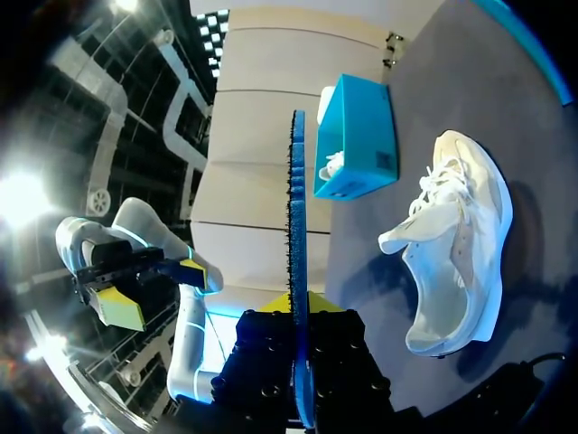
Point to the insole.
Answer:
(297,200)

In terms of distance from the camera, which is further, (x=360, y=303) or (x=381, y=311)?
(x=360, y=303)

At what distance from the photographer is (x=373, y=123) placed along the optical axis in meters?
0.392

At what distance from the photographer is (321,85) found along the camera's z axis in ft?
5.274

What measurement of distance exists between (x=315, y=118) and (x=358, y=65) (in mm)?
840

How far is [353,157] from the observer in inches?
15.01

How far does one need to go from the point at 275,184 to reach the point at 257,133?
0.588 meters

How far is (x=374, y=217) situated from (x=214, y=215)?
1.515m

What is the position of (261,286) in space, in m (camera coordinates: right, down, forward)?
(-0.442, 0.702, 1.994)

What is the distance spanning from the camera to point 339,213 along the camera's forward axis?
2.769ft

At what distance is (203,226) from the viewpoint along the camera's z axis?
1619 millimetres

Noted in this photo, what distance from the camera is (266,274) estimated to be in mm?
1915

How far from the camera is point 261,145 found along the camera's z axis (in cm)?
181.9

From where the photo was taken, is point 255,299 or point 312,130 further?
point 255,299

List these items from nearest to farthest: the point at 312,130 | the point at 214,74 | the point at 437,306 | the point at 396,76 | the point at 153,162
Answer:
the point at 437,306, the point at 396,76, the point at 312,130, the point at 153,162, the point at 214,74

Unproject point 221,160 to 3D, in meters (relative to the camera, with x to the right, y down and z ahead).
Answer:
(-0.854, -0.666, 1.839)

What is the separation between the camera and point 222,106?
5.301 ft

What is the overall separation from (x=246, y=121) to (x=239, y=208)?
0.911m
